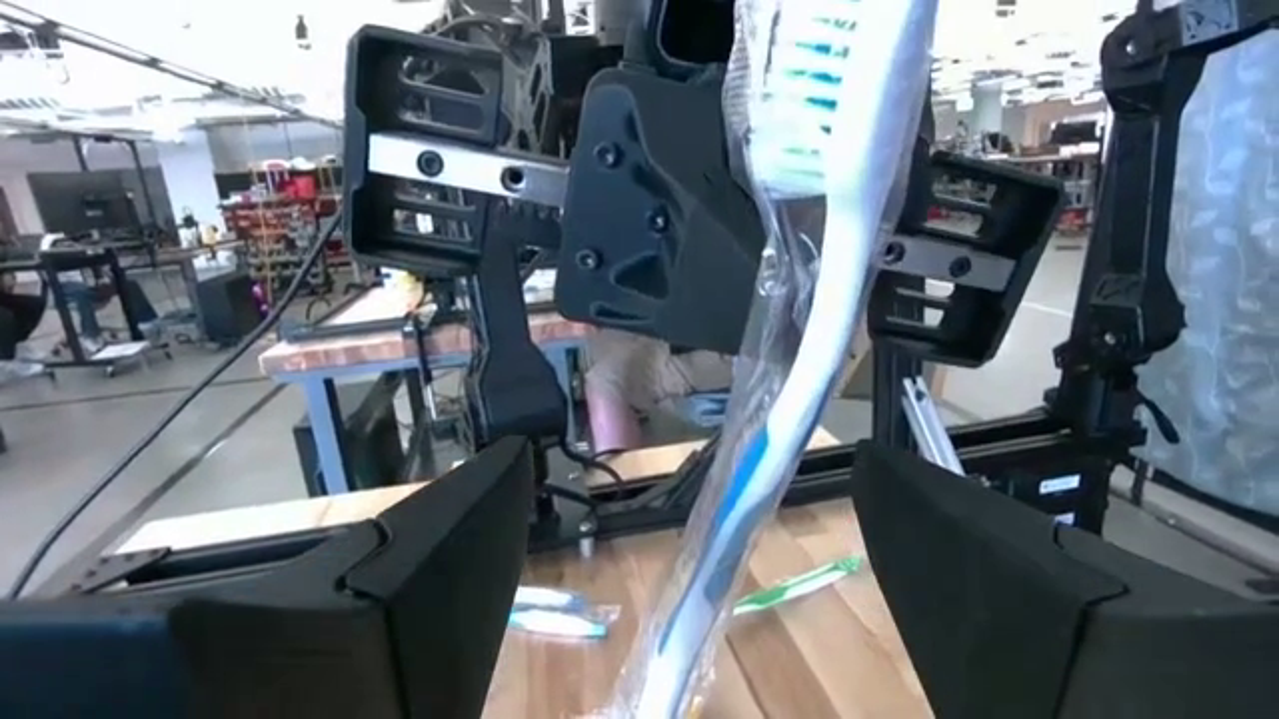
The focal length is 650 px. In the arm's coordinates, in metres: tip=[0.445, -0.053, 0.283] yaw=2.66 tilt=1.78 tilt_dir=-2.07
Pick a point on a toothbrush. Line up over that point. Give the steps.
Toothbrush: pixel (830, 314)
Going straight down, the gripper lands at: (710, 562)
Error right in the picture ≈ 0.019 m
Error up in the picture ≈ -0.014 m (as if seen from straight overhead; perspective puts the point's pixel above the landing spot)
Picture right, in the arm's axes = (cos(yaw), sin(yaw)) = (cos(2.66), sin(2.66)) = (-0.886, 0.463)
Picture up, in the arm's axes = (-sin(yaw), cos(yaw)) = (-0.463, -0.886)
Move = error right · picture right + error up · picture up = 0.019 · (-0.886, 0.463) + (-0.014) · (-0.463, -0.886) = (-0.010, 0.021) m
New position = tip + move = (0.445, -0.053) + (-0.010, 0.021) = (0.435, -0.032) m
Length of the move = √((-0.010)² + 0.021²) = 0.023 m
Lined up before moving (within 0.02 m)? 0.023 ≥ 0.02, so no
